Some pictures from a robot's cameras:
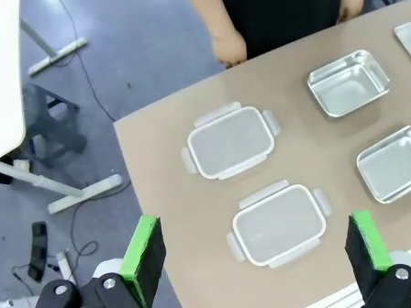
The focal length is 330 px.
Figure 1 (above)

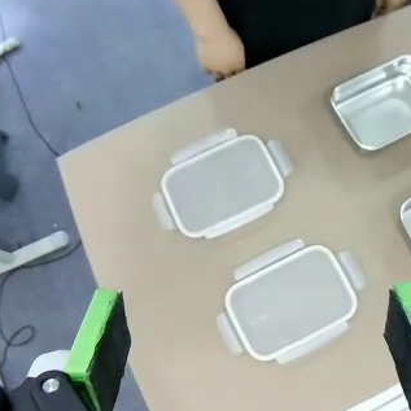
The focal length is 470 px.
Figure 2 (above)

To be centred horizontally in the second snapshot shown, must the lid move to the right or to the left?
left
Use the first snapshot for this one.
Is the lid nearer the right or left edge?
right
